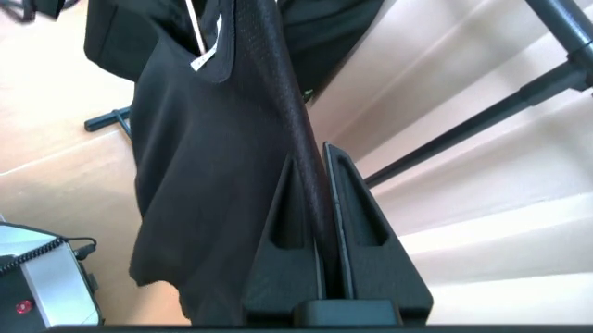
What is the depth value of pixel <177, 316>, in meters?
0.960m
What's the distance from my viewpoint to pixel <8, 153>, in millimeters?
906mm
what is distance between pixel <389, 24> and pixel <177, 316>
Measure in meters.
1.021m
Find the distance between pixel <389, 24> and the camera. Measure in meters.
0.541m
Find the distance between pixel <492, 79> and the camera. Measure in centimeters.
47.2cm
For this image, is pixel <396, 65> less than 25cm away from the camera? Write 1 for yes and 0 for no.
0
